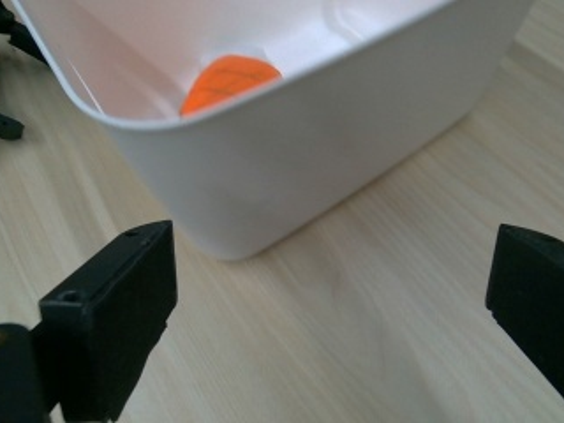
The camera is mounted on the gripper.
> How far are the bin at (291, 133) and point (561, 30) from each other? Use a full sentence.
Taking depth into account, the bin at (291, 133) and point (561, 30) are 338 mm apart.
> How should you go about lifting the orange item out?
Reach in from above with open fingers, keeping clear of the container's walls, and close on it gently.
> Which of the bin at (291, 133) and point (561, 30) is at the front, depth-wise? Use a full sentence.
Of the bin at (291, 133) and point (561, 30), the one in front from the camera's view is the bin at (291, 133).
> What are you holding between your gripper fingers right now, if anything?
Nothing, the gripper is empty.
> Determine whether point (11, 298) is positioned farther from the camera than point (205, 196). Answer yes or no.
Yes.
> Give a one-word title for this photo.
Container
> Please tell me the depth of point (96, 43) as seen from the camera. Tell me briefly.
The distance between the lens and point (96, 43) is 255 mm.
